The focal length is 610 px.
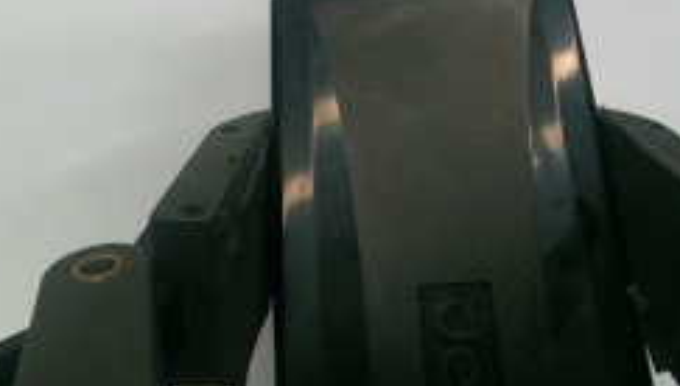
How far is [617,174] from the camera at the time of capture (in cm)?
8.4

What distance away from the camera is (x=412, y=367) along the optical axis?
75mm

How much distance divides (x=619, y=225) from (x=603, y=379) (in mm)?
21

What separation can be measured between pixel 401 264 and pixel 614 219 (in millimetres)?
30

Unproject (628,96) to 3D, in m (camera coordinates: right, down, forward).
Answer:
(0.076, -0.025, 0.154)

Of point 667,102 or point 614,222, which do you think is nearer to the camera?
point 614,222

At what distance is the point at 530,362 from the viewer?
0.075 meters

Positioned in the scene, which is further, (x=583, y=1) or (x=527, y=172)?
(x=583, y=1)

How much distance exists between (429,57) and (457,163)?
0.017 m

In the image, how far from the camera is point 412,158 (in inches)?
3.28

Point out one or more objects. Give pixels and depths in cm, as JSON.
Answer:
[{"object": "black eraser", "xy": [435, 219], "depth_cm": 8.1}]

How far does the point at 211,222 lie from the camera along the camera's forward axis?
6.9 cm

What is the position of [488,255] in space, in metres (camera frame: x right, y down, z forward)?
(0.019, 0.008, 0.079)

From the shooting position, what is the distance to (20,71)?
15.1cm

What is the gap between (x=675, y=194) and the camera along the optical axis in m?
0.072

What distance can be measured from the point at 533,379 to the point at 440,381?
0.037ft

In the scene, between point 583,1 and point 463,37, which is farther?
point 583,1

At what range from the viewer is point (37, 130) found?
0.146 m
